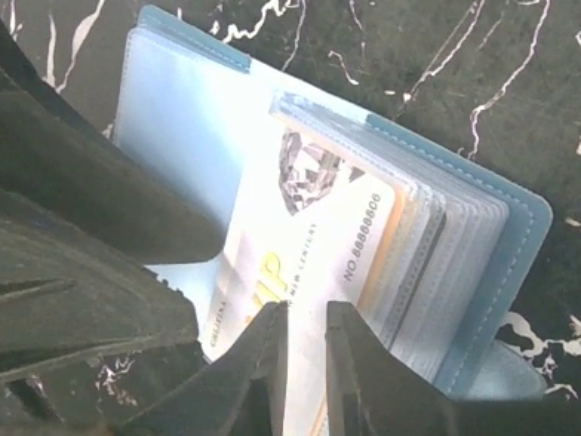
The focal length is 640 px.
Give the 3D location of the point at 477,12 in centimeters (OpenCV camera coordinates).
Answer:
(4.7, -5.1, 15.9)

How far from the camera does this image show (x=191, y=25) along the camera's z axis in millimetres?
220

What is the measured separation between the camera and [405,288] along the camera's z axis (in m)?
0.153

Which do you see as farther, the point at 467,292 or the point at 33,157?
the point at 33,157

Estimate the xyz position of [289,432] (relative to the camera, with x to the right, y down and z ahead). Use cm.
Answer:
(0.0, 6.0, 18.0)

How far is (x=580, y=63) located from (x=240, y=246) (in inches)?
4.03

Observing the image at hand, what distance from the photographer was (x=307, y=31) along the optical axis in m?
0.191

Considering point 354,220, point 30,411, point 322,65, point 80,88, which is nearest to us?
point 354,220

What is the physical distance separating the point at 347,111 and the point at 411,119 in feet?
0.067

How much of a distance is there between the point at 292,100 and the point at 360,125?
21mm

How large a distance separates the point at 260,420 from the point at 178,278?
136 mm

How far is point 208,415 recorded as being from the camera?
80 millimetres

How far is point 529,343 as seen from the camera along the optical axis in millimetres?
164

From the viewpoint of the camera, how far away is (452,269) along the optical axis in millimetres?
155

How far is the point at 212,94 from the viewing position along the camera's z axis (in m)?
0.200

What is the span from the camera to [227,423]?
7.6cm

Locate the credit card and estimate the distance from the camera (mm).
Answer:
(307, 211), 168 mm

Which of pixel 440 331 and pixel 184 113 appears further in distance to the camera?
pixel 184 113
